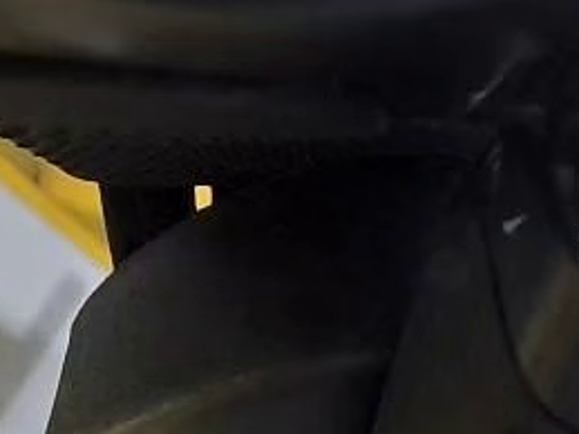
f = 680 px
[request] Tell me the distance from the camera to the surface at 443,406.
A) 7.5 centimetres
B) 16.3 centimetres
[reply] A
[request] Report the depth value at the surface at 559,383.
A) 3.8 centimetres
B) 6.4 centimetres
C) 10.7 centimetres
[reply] B
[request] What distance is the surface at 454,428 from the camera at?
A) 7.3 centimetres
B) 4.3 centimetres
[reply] A
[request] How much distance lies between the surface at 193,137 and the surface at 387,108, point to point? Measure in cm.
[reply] 2.1 centimetres
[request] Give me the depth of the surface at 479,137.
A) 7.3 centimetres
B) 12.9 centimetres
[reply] A
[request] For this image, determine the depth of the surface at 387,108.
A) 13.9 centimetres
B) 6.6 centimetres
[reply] B
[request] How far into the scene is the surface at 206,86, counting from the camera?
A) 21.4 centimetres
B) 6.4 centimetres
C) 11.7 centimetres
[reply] B
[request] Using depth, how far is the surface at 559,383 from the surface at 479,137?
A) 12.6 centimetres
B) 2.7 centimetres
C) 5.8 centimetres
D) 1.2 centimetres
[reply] B
